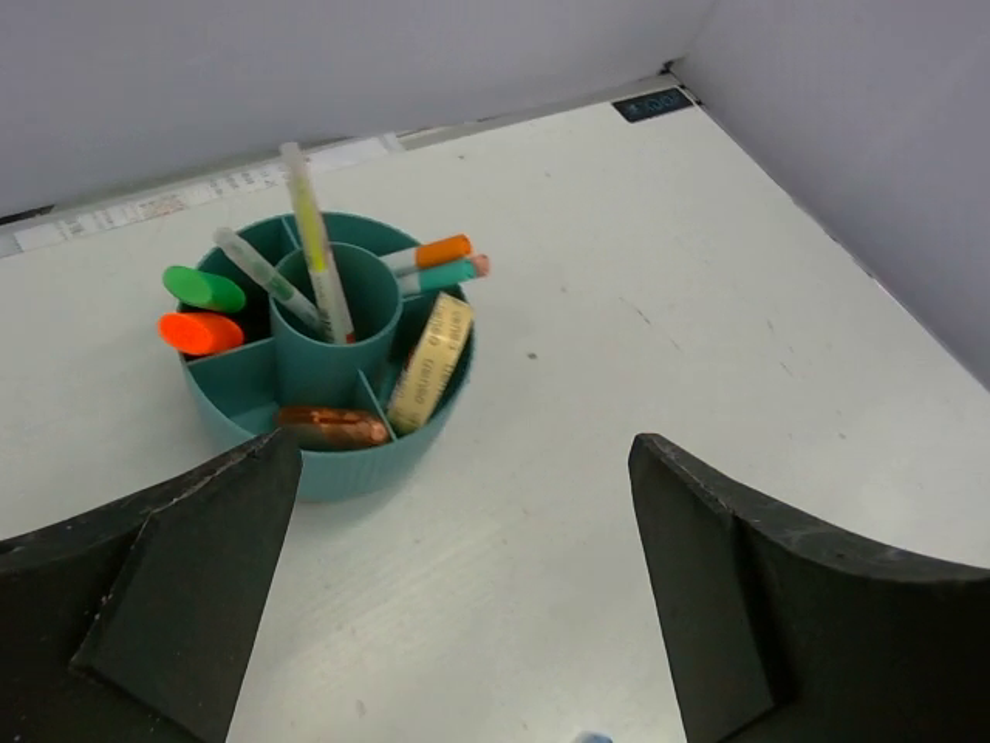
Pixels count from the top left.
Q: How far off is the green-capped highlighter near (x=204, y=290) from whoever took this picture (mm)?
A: 275mm
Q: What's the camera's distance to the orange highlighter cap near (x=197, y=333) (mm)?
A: 269mm
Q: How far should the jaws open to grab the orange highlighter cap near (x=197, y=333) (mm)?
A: 20mm
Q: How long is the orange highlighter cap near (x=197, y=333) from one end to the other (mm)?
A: 37mm
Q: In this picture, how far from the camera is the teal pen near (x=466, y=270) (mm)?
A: 316mm
